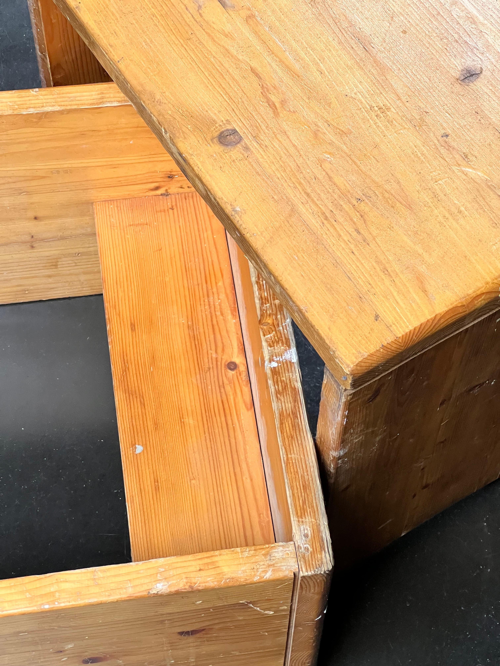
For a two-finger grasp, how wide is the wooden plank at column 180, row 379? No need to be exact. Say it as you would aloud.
twelve centimetres
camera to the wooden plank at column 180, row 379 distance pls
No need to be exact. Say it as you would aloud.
ninety-seven centimetres
